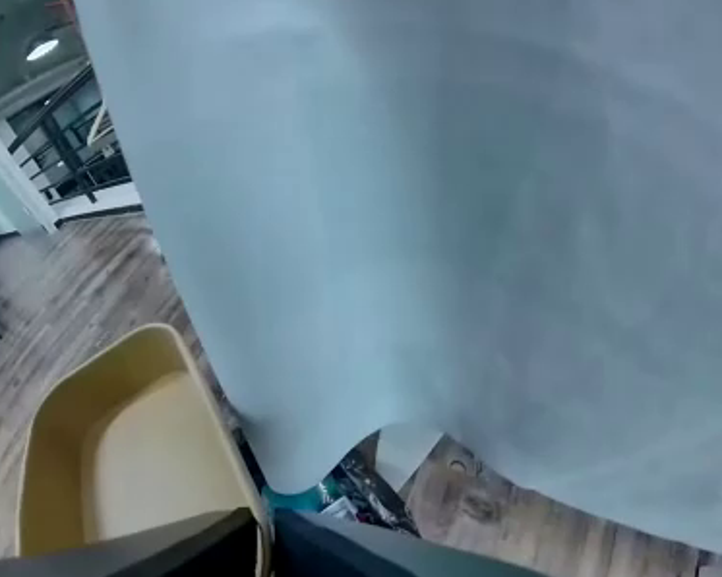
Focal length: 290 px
* **camera-nearest of the spot at pixel (124,299) and the spot at pixel (453,494):** The spot at pixel (453,494)
* **camera-nearest of the spot at pixel (107,198) and the spot at pixel (35,394):** The spot at pixel (35,394)
* **camera-nearest of the spot at pixel (66,351) and the spot at pixel (113,299):** The spot at pixel (66,351)
* **camera-to-spot at pixel (62,206) distance:** 81.5 inches
* **direct distance the spot at pixel (453,494)–the spot at pixel (124,299):** 54.7 inches
* **distance the spot at pixel (66,351) to the spot at pixel (113,299):** 12.8 inches
